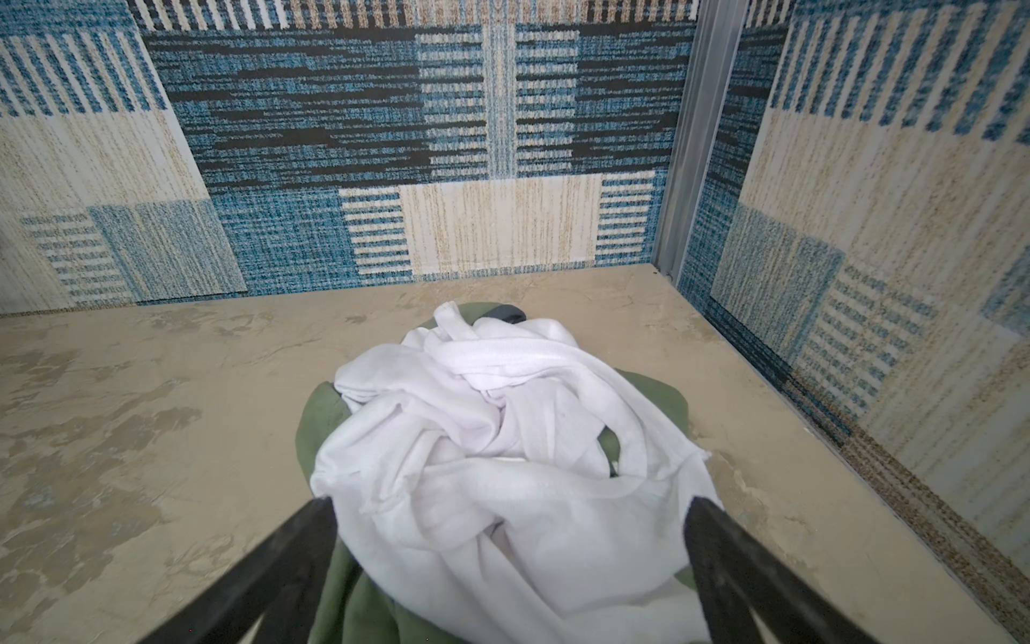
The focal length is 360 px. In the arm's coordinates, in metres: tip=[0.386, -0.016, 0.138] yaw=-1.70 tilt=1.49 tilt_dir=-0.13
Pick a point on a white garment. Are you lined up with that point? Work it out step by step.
White garment: at (491, 528)
Where the gripper would land if lowered vertically: (510, 618)
Offset right in the picture ≈ -0.007 m
Offset up in the picture ≈ 0.028 m
Picture right, in the arm's axes = (cos(yaw), sin(yaw)) = (cos(-1.70), sin(-1.70)) = (-0.129, -0.992)
Picture up, in the arm's axes = (-sin(yaw), cos(yaw)) = (0.992, -0.129)
Move = offset right × picture right + offset up × picture up = -0.007 × (-0.129, -0.992) + 0.028 × (0.992, -0.129) = (0.029, 0.003) m
New position = tip + move = (0.386, -0.016) + (0.029, 0.003) = (0.415, -0.013) m
Distance to move = √(0.029² + 0.003²) = 0.029 m
Lined up (within 0.02 m)? 0.029 ≥ 0.02, so no
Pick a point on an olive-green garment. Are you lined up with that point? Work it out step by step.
Olive-green garment: at (359, 615)
Where the gripper would land if lowered vertically: (510, 618)
Offset right in the picture ≈ -0.058 m
Offset up in the picture ≈ 0.010 m
Picture right, in the arm's axes = (cos(yaw), sin(yaw)) = (cos(-1.70), sin(-1.70)) = (-0.129, -0.992)
Picture up, in the arm's axes = (-sin(yaw), cos(yaw)) = (0.992, -0.129)
Move = offset right × picture right + offset up × picture up = -0.058 × (-0.129, -0.992) + 0.010 × (0.992, -0.129) = (0.017, 0.056) m
New position = tip + move = (0.386, -0.016) + (0.017, 0.056) = (0.403, 0.040) m
Distance to move = √(0.017² + 0.056²) = 0.059 m
Lined up (within 0.02 m)? 0.059 ≥ 0.02, so no
